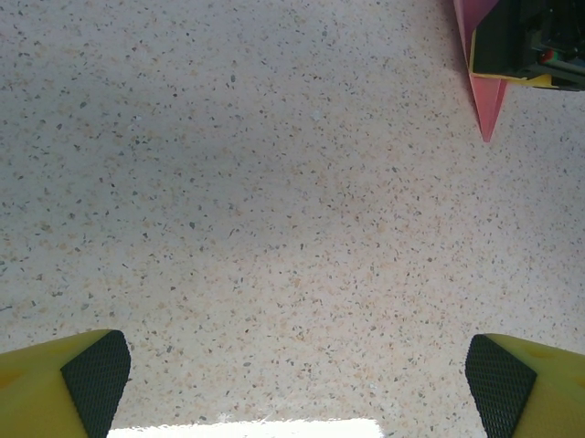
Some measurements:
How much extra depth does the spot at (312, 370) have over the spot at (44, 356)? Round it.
Close to 16 cm.

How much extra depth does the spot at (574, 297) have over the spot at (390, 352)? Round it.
Close to 6 cm.

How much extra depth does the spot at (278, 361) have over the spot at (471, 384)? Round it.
Close to 14 cm.

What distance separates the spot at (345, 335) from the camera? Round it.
About 24 cm from the camera.

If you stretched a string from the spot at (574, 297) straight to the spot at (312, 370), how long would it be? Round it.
Estimated: 25 cm.

